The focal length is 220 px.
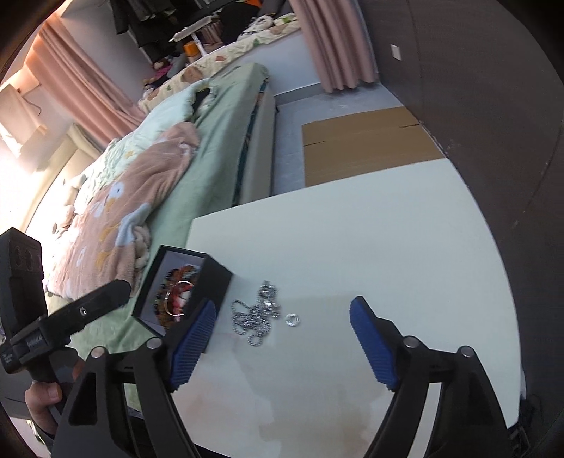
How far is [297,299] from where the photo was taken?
0.235 m

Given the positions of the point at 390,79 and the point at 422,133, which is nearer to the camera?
the point at 422,133

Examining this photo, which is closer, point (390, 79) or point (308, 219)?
point (308, 219)

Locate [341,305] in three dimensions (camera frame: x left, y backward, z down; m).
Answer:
(-0.062, -0.213, 0.066)

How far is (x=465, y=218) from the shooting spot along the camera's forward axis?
0.189 metres

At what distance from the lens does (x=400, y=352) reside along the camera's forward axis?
6.7cm

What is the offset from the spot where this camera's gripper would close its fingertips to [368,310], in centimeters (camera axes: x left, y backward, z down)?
(-4.1, 3.3, -0.3)

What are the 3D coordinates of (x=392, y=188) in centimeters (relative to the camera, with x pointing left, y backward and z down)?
(-14.7, -25.4, -7.0)

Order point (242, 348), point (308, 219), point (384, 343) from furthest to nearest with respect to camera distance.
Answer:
1. point (308, 219)
2. point (242, 348)
3. point (384, 343)

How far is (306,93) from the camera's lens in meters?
1.406

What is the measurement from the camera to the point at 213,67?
3.898ft

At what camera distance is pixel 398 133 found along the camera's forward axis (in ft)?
2.944

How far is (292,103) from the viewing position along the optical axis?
4.788ft

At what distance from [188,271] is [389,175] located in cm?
30.9

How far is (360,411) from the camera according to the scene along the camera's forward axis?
0.148 meters

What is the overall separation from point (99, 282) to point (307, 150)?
1074 mm

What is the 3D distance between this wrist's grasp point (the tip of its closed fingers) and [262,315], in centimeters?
12.4

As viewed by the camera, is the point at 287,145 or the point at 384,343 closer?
the point at 384,343

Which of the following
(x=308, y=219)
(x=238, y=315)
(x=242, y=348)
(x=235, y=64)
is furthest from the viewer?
(x=235, y=64)

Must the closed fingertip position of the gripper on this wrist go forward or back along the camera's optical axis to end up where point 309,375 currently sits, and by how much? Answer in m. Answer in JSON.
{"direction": "forward", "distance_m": 0.058}

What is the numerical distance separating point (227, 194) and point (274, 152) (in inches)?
29.98

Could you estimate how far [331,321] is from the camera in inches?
8.20

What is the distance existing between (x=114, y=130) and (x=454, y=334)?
2.546 meters

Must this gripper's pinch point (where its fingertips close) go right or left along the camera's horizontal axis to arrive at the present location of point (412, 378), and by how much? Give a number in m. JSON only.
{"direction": "right", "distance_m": 0.043}

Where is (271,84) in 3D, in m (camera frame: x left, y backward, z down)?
(0.078, -1.350, -1.215)

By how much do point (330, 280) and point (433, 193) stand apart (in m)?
0.176

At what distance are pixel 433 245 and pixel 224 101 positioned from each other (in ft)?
2.957
